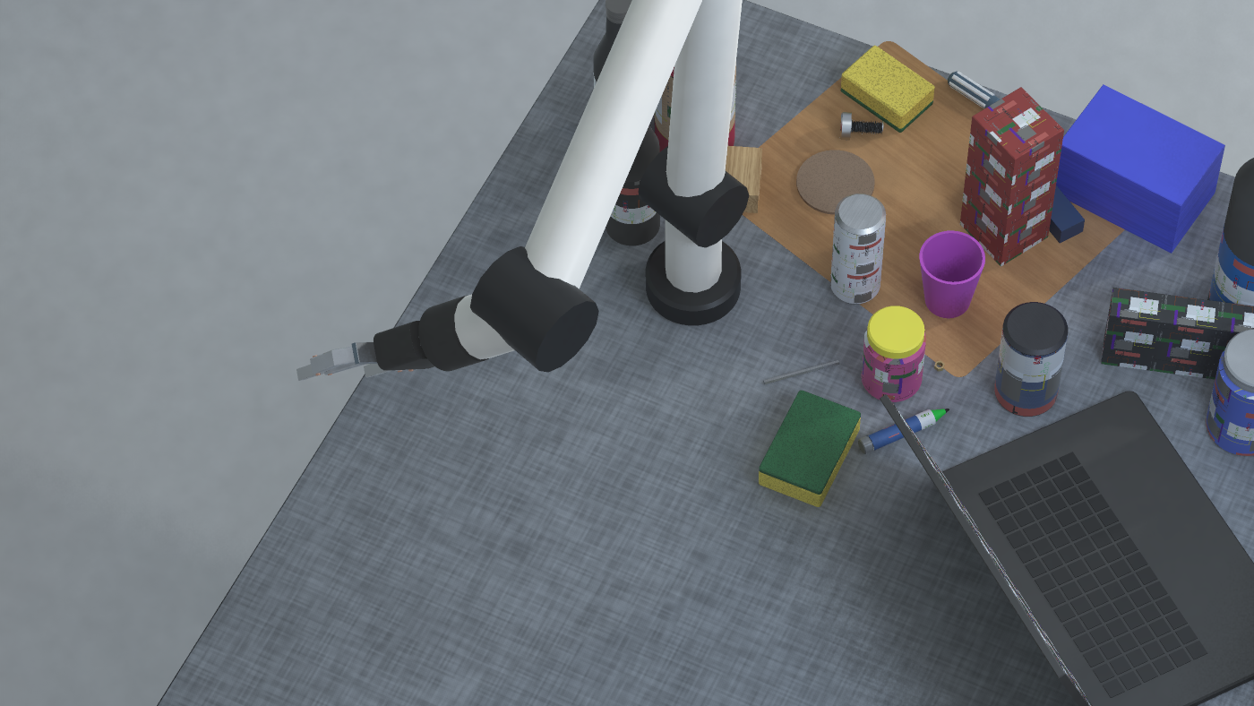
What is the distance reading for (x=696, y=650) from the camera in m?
3.41

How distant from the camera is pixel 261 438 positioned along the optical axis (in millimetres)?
4284

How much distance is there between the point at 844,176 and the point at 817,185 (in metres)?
0.03

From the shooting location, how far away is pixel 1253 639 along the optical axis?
11.133 ft

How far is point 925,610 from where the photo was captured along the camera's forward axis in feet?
11.25

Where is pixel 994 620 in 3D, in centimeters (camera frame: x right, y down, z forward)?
(36.8, 26.7, 342.3)

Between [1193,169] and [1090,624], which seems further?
[1193,169]

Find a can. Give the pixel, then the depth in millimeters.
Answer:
(1030, 358), 3463 millimeters

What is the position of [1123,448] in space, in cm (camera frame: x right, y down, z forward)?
(51.0, 9.8, 351.9)

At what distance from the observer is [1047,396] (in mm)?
3529

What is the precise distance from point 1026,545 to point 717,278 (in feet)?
1.44

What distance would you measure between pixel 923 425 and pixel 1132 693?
0.37m

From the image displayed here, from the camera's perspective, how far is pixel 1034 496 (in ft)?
11.44

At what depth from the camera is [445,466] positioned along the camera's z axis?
3533 millimetres

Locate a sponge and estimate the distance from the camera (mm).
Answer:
(887,89), 3758 mm

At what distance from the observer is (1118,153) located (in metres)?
3.64

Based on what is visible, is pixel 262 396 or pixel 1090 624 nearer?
pixel 1090 624

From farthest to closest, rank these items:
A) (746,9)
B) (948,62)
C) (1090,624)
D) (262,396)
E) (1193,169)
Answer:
(948,62) > (262,396) > (746,9) > (1193,169) > (1090,624)

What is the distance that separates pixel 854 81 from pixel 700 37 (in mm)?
518
